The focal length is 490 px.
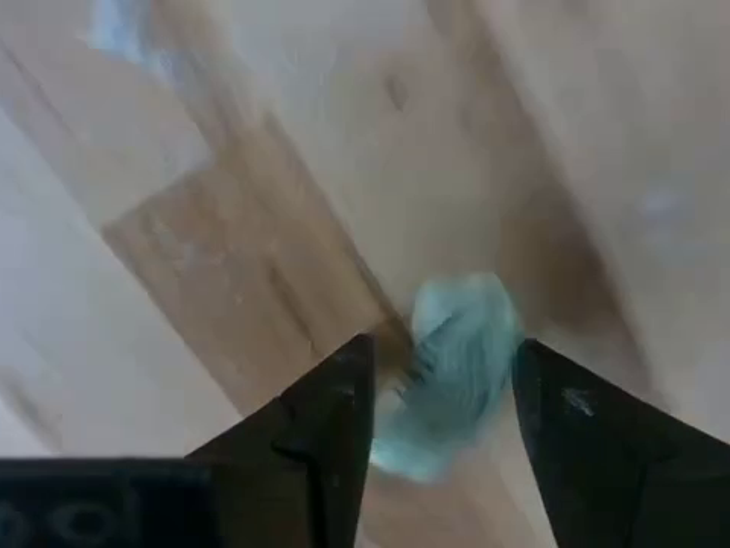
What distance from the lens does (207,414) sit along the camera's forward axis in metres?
0.12

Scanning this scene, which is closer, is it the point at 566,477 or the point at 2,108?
the point at 566,477

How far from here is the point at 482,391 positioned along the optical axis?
0.11 m

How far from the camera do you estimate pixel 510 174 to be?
10.2 cm

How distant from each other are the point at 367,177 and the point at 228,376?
56 millimetres

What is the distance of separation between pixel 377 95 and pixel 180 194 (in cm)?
4.6

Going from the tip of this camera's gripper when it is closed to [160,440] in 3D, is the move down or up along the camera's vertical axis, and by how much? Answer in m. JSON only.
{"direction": "down", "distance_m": 0.020}

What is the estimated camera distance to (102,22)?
3.88 inches

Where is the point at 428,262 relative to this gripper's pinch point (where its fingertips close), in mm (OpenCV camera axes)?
(-6, -23, 0)

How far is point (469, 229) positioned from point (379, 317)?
1.11 inches

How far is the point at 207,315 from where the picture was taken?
114 mm

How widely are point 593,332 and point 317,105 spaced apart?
3.12 inches

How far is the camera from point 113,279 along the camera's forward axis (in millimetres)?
112

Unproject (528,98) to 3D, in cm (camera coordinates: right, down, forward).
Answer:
(3.3, -3.6, 9.7)

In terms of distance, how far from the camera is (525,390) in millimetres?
96

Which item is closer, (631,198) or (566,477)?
(566,477)

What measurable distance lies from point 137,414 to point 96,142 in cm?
6.3

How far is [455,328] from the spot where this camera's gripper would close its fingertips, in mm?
8

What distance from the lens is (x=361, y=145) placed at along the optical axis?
10.2cm

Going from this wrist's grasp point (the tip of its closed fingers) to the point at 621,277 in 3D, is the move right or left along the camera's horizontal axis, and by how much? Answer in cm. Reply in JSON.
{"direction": "right", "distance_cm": 3.8}

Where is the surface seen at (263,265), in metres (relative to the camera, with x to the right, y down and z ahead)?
(-0.022, -0.002, 0.110)

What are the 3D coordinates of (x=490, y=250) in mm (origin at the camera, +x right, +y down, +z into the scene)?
(28, -5, 106)

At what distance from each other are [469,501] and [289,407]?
7.4cm

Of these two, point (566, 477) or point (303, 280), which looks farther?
point (303, 280)

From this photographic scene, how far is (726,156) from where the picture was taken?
98 millimetres
